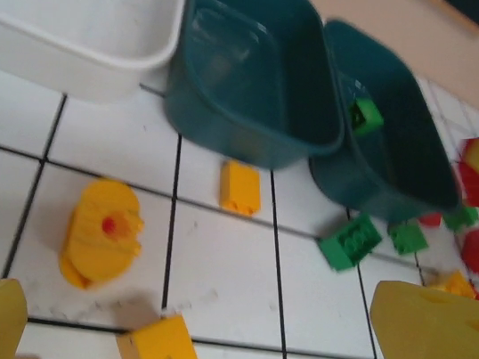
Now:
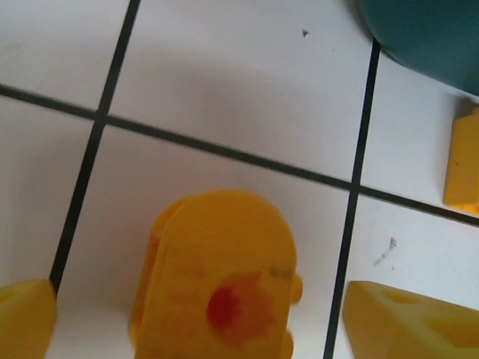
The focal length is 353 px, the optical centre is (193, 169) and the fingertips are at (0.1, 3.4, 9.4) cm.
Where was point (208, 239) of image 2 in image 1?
[100, 197]
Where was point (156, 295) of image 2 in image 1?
[78, 217]
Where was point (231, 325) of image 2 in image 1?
[112, 231]
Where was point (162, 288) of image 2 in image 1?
[81, 214]
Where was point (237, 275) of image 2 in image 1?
[113, 211]
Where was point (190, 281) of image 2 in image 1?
[93, 212]
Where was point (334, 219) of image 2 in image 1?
[164, 212]
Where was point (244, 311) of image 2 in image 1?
[117, 226]
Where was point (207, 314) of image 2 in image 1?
[101, 226]
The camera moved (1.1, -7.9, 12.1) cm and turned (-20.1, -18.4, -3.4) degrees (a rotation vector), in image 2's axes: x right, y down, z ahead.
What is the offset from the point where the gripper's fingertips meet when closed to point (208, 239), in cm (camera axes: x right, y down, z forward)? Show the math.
Same point in image 1: (100, 197)
Lens distortion: small
With the camera's turn undone = (100, 197) rotated by (20.1, 18.4, 3.4) degrees = (218, 68)
Parallax in y = 68 - 239 = -171 px
Pixels from centre = 68 - 169 = -101 px
Depth = (focal length * move down - pixels from centre * move ahead) / parallax = (353 * (-7.9) - (-101) * 12.1) / (-171) = (-2788.7 - (-1222.1)) / (-171) = -1566.6 / (-171) = 9.2 cm
Right of the camera = (x - centre x) * depth / focal length = (208 - 193) * 9.2 / 353 = 0.4 cm
Down from the camera = (y - centre y) * depth / focal length = (239 - 169) * 9.2 / 353 = 1.8 cm
Offset = (right, down, depth) - fingertips = (0.4, 1.8, 9.2) - (0.1, 3.4, 9.4) = (0.3, -1.6, -0.2) cm
Between the fingers? maybe
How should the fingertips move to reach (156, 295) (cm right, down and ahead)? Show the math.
Same point in image 1: (78, 217)
Lens distortion: small
With the camera's turn undone = (78, 217) rotated by (20.1, 18.4, 3.4) degrees = (196, 88)
Parallax in y = 88 - 295 = -207 px
Pixels from centre = 88 - 169 = -81 px
Depth = (focal length * move down - pixels from centre * move ahead) / parallax = (353 * (-7.9) - (-81) * 12.1) / (-207) = (-2788.7 - (-980.1)) / (-207) = -1808.6 / (-207) = 8.7 cm
Right of the camera = (x - centre x) * depth / focal length = (156 - 193) * 8.7 / 353 = -0.9 cm
Down from the camera = (y - centre y) * depth / focal length = (295 - 169) * 8.7 / 353 = 3.1 cm
Offset = (right, down, depth) - fingertips = (-0.9, 3.1, 8.7) - (0.1, 3.4, 9.4) = (-1.0, -0.3, -0.7) cm
Between the fingers? yes
